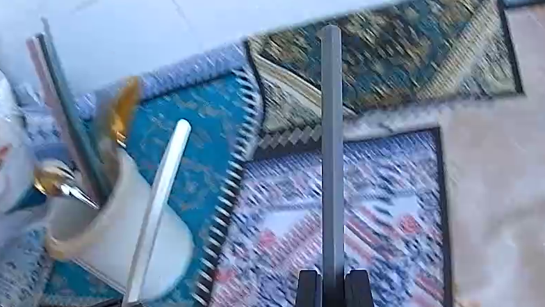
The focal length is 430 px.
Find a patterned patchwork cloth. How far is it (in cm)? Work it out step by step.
Location: (432, 47)
Edges: (374, 8), (391, 107)
Size in pixels = sqrt((391 - 374)^2 + (107 - 8)^2) = 100 px
Physical size: about 9.0 cm
Depth = focal length * physical size / size in pixels = 430 * 9.0 / 100 = 38.7 cm
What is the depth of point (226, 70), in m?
0.415
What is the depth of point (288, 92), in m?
0.411
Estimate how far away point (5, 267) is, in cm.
37.5
